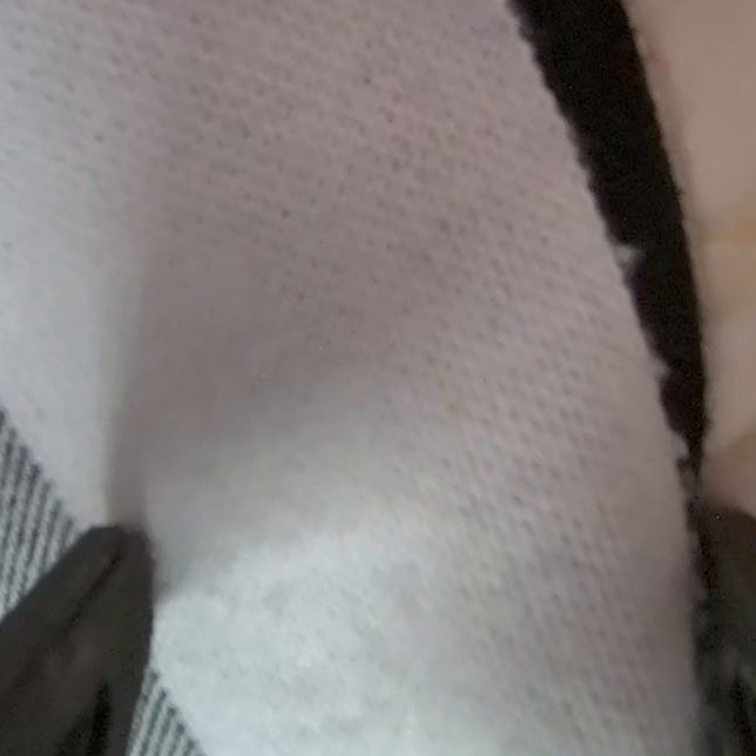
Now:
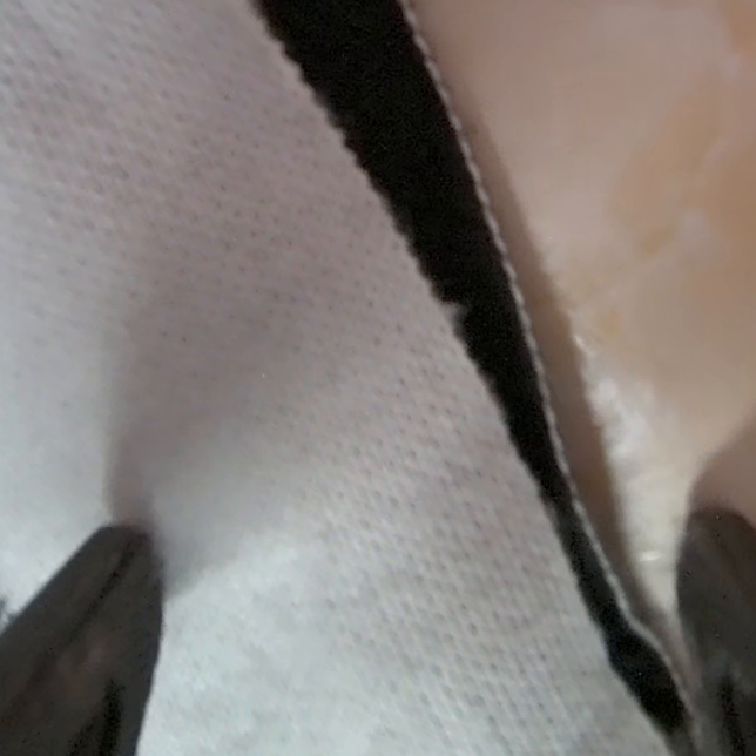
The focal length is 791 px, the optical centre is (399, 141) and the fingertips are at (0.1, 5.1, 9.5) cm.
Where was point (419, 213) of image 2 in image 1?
[601, 143]
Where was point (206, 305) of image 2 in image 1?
[365, 231]
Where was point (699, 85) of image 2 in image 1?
out of view
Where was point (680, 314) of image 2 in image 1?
out of view
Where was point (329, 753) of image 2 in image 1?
[449, 752]
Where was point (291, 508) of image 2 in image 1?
[429, 477]
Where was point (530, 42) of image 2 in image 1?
out of view
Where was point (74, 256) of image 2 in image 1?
[224, 165]
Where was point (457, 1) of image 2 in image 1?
out of view
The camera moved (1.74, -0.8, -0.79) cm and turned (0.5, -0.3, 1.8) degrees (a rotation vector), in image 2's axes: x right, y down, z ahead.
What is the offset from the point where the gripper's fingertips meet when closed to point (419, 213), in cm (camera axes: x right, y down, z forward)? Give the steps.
In image 1: (601, 143)
Lens distortion: small
With the camera's turn undone = (601, 143) rotated by (-0.5, 0.3, -1.8) degrees = (605, 143)
Shift in x = 605 − 419 = 186 px
Pixels from centre = 605 − 399 = 206 px
Depth = (focal length × move right − pixels from centre × move ahead) / shift = (791 × 1.74 − 206 × (-0.79)) / 186 = (1376.34 − (-162.74)) / 186 = 1539.08 / 186 = 8.3 cm
Right of the camera = (x − centre x) × depth / focal length = (419 − 399) × 8.3 / 791 = 0.2 cm
Down from the camera = (y − centre y) × depth / focal length = (213 − 141) × 8.3 / 791 = 0.8 cm
Offset = (right, down, depth) − fingertips = (0.2, 0.8, 8.3) − (0.1, 5.1, 9.5) = (0.1, -4.3, -1.2) cm
Between the fingers? no
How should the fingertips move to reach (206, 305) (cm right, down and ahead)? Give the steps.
In image 1: (365, 231)
Lens distortion: small
With the camera's turn undone = (365, 231) rotated by (-0.5, 0.3, -1.8) degrees = (372, 239)
Shift in x = 372 − 206 = 166 px
Pixels from centre = 372 − 399 = -27 px
Depth = (focal length × move right − pixels from centre × move ahead) / shift = (791 × 1.74 − (-27) × (-0.79)) / 166 = (1376.34 − 21.33) / 166 = 1355.01 / 166 = 8.2 cm
Right of the camera = (x − centre x) × depth / focal length = (206 − 399) × 8.2 / 791 = -2.0 cm
Down from the camera = (y − centre y) × depth / focal length = (305 − 141) × 8.2 / 791 = 1.7 cm
Offset = (right, down, depth) − fingertips = (-2.0, 1.7, 8.2) − (0.1, 5.1, 9.5) = (-2.1, -3.4, -1.3) cm
Between the fingers? no
